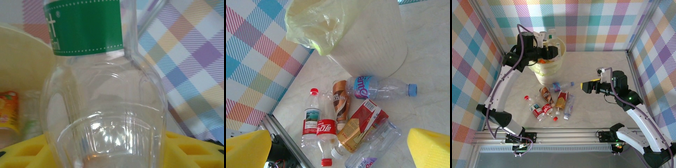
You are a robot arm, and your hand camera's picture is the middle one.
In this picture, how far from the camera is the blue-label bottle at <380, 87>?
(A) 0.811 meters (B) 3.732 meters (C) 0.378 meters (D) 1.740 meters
(C)

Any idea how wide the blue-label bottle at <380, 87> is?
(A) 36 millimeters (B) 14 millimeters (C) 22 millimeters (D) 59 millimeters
(D)

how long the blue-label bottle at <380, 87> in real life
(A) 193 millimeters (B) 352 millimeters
(A)

